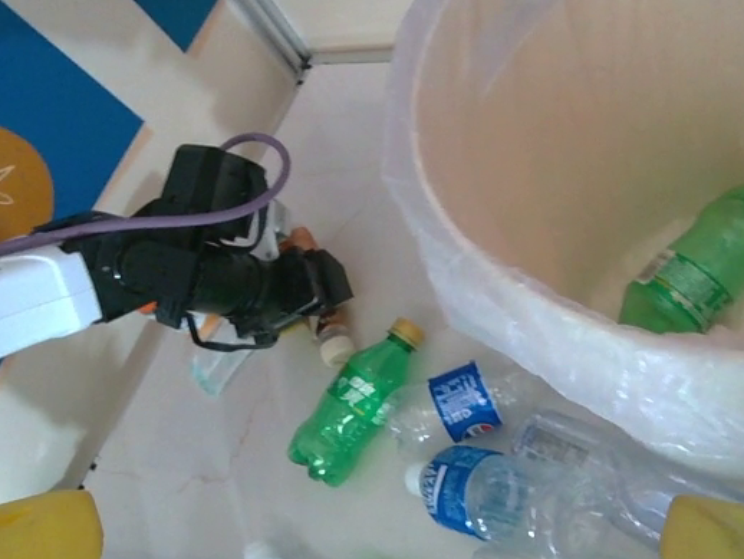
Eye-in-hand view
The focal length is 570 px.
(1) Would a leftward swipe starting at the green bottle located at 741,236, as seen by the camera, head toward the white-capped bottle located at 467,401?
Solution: Yes.
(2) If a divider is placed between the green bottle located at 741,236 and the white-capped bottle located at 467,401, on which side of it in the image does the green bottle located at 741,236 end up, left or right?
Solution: Right.
